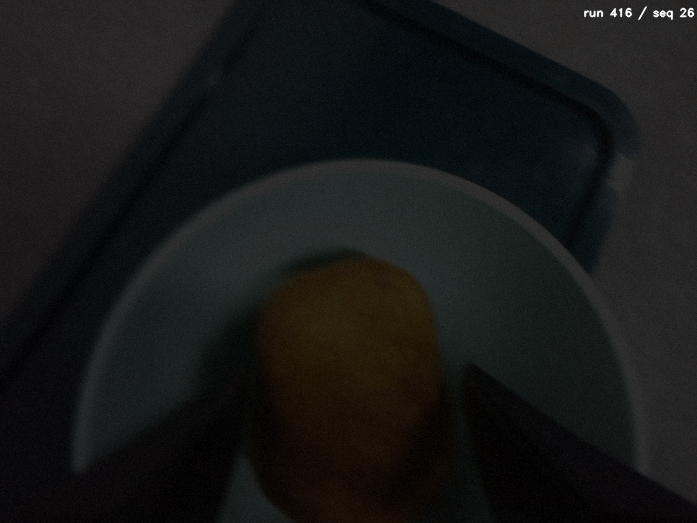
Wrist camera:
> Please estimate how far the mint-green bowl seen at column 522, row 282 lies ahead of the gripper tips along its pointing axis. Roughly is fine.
approx. 17 mm
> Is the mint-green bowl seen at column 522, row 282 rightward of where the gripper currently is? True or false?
true
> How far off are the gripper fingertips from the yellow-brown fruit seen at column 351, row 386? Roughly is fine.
approx. 7 mm
